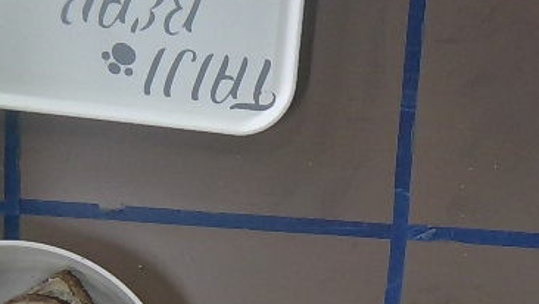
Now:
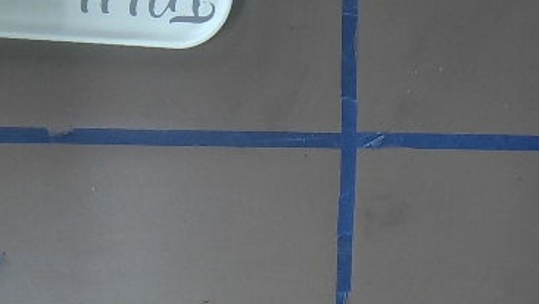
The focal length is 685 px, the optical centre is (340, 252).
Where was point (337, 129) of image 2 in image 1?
[389, 220]
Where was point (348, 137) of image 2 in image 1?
[398, 229]
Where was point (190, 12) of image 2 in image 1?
[251, 100]
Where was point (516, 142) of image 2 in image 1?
out of view
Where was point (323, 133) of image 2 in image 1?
[373, 223]
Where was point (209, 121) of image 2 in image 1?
[261, 206]
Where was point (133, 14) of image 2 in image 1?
[194, 98]
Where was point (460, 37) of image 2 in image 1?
[516, 137]
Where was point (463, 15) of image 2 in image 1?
[520, 116]
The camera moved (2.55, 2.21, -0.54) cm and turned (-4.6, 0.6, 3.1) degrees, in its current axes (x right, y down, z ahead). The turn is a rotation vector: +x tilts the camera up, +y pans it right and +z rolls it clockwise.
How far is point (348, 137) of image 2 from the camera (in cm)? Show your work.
Same point in image 1: (398, 229)
Lens distortion: small
With the camera's turn undone = (398, 229) rotated by (4.6, -0.6, -3.1) degrees = (388, 171)
Shift in x = 388 - 348 = 40 px
Pixels from centre = 388 - 340 = 48 px
Depth = (focal length * move right - pixels from centre * move ahead) / shift = (685 * 2.55 - 48 * (-0.54)) / 40 = (1746.75 - (-25.92)) / 40 = 1772.67 / 40 = 44.3 cm
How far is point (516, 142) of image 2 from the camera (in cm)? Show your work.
Same point in image 1: out of view, so can't triangulate
Depth ≈ 44.3 cm
